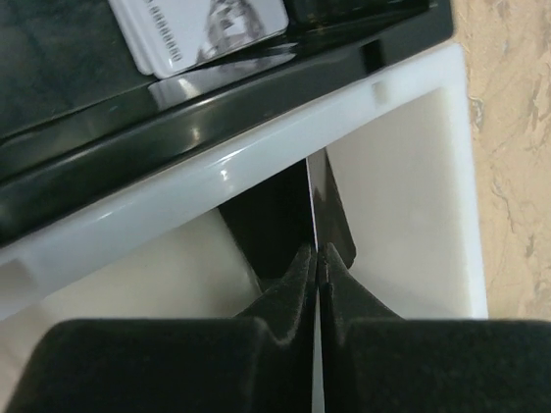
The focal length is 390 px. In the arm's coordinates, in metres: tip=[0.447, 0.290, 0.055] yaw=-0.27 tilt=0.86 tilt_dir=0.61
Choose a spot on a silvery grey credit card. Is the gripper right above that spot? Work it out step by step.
Silvery grey credit card: at (183, 18)
Where the gripper would land: (294, 238)
Error right in the picture: about -0.041 m
Error up in the picture: about 0.080 m
Picture right, in the arm's axes = (cos(yaw), sin(yaw)) = (cos(-0.27), sin(-0.27)) = (0.964, -0.267)
Picture up, in the arm's axes = (-sin(yaw), cos(yaw)) = (0.267, 0.964)
Move = error right * picture right + error up * picture up = -0.041 * (0.964, -0.267) + 0.080 * (0.267, 0.964) = (-0.018, 0.088) m
Goal = tip + move = (0.447, 0.290) + (-0.018, 0.088) = (0.429, 0.378) m
Distance to move = sqrt((-0.018)^2 + 0.088^2) = 0.090 m
Lined up (within 0.02 m)? 0.090 >= 0.02, so no
